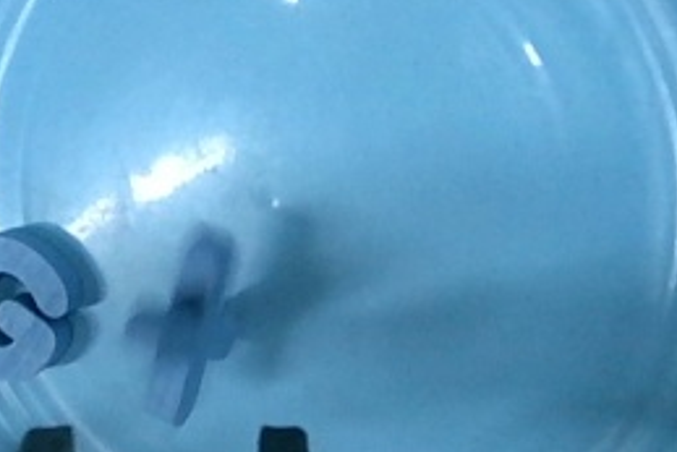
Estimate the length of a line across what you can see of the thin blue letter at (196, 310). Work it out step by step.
Physical size ≈ 3.3 cm
Edges: (147, 387), (234, 251)
Size in the image = √((234 - 147)² + (387 - 251)²) = 161 px
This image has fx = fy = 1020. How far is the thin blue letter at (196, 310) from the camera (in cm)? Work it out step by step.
Depth = focal length × physical size / size in the image = 1020 × 3.3 / 161 = 20.9 cm
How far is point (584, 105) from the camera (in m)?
0.18
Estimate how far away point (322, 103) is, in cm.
20.0
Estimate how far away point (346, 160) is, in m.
0.20
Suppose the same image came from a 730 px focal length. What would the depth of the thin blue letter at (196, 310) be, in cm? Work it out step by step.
Depth = focal length × physical size / size in the image = 730 × 3.3 / 161 = 15.0 cm
